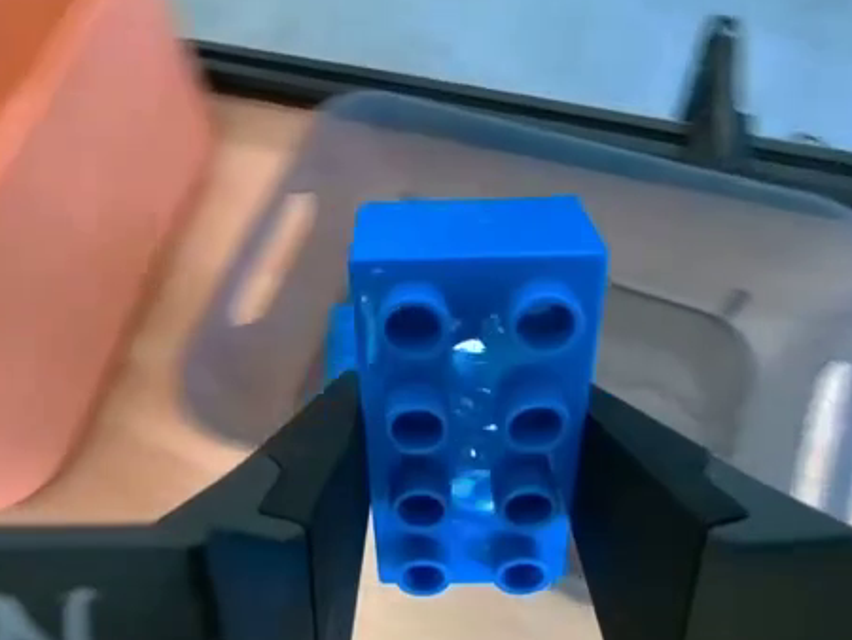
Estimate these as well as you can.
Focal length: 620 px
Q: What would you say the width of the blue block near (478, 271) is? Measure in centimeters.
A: It's about 3.1 cm across.
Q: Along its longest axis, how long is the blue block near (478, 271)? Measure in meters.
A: Around 0.062 m, longest side.
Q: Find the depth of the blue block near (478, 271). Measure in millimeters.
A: Looks like 77 mm.
